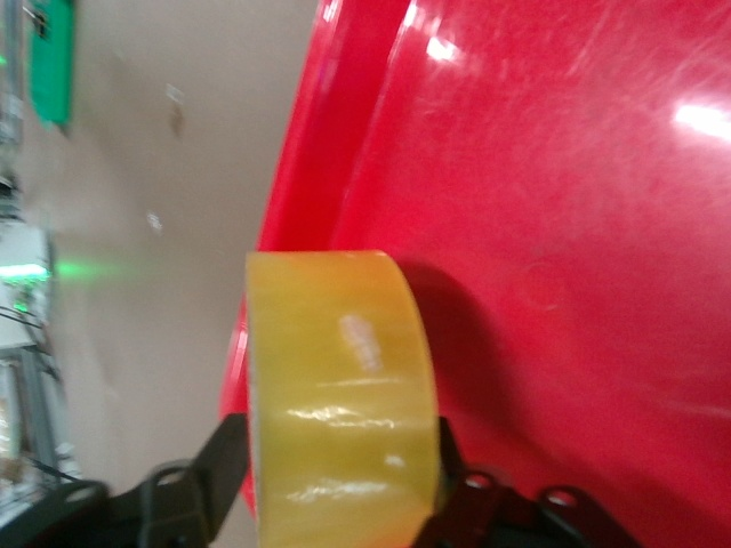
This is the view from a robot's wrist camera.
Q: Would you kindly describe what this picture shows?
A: A roll of yellowish tape is between the black fingers of a gripper, over the edge of a glossy red surface, with a blurry floor and some equipment to the left.
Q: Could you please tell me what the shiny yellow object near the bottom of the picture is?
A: A roll of tape
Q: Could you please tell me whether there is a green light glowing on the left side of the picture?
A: Yes, a green light is glowing on the left side.
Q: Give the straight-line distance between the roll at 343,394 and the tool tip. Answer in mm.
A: My estimate: 56 mm.
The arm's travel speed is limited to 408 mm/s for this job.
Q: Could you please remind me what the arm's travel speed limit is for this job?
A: The arm's travel speed limit is 408 mm/s.
